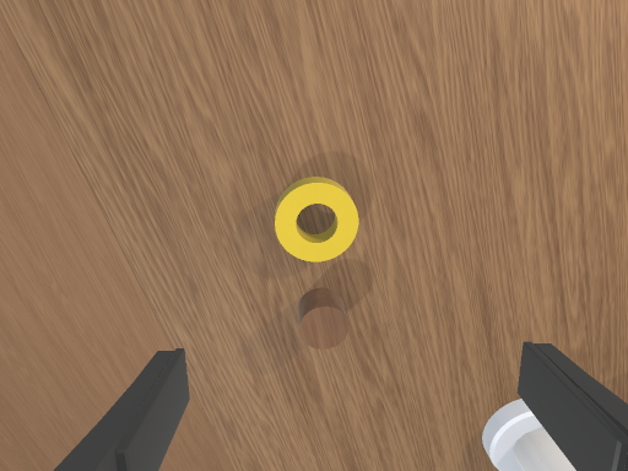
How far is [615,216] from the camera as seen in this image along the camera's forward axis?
1.194 ft

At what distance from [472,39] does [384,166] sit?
0.107 meters

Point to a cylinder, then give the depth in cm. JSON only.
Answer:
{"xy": [321, 319], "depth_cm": 34.3}

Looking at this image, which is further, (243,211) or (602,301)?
(602,301)

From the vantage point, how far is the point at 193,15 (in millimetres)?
287

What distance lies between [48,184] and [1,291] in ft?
1.010

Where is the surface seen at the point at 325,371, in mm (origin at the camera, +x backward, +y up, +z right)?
(-400, -127, 11)

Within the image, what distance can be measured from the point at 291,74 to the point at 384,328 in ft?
0.754

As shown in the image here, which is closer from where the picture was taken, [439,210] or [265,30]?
[265,30]

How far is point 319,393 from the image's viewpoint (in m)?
0.409

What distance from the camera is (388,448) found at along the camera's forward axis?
1.447 ft

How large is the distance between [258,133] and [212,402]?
0.255 metres

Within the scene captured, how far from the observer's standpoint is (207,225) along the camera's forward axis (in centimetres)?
34.0

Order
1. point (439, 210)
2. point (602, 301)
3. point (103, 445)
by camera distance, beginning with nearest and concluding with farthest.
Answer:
point (103, 445)
point (439, 210)
point (602, 301)

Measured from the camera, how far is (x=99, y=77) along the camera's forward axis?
0.972 ft

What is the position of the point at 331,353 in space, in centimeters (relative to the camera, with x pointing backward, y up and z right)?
(-39.3, -10.9, 1.6)

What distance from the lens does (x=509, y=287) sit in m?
0.382

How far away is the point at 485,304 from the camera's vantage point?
38.6 cm
